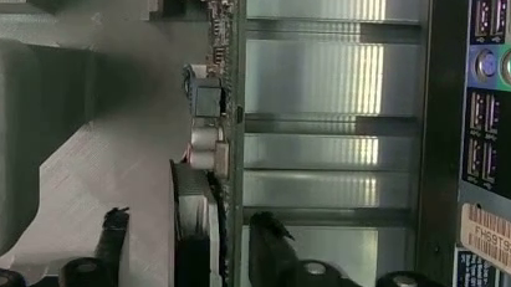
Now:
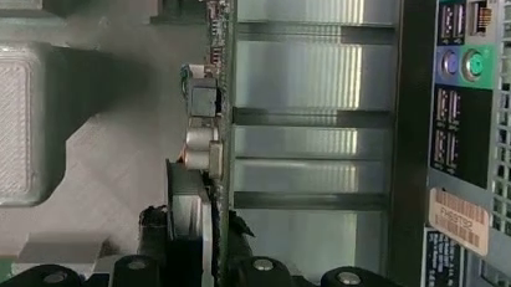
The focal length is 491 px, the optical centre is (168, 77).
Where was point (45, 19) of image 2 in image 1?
[32, 15]
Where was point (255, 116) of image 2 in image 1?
[265, 122]
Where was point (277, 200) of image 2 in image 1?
[290, 216]
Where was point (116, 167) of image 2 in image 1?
[111, 179]
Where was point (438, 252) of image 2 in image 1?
[470, 275]
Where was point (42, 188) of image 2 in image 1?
[3, 235]
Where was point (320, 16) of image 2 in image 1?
[337, 12]
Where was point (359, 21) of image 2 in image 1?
[381, 18]
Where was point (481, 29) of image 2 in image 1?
out of view
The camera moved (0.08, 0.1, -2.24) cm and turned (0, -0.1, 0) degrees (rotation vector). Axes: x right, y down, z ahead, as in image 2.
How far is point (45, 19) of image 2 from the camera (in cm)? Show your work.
Same point in image 1: (32, 15)
Lens distortion: small
Corrected for the turn = (32, 15) rotated by (0, 0.1, 0) degrees = (33, 15)
Shift in x = 33 - 45 = -12 px
Pixels from centre = 33 - 168 = -135 px
Depth = (focal length * move right - pixels from centre * move ahead) / shift = (491 * 0.08 - (-135) * (-2.24)) / (-12) = (39.28 - 302.4) / (-12) = -263.12 / (-12) = 21.9 cm
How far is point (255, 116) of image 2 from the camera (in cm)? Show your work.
Same point in image 1: (265, 122)
Lens distortion: small
Corrected for the turn = (265, 122) rotated by (0, 0.1, 0) degrees = (266, 122)
Shift in x = 266 - 255 = 11 px
Pixels from centre = 266 - 168 = 98 px
Depth = (focal length * move right - pixels from centre * move ahead) / shift = (491 * 0.08 - 98 * (-2.24)) / 11 = (39.28 - (-219.52)) / 11 = 258.8 / 11 = 23.5 cm
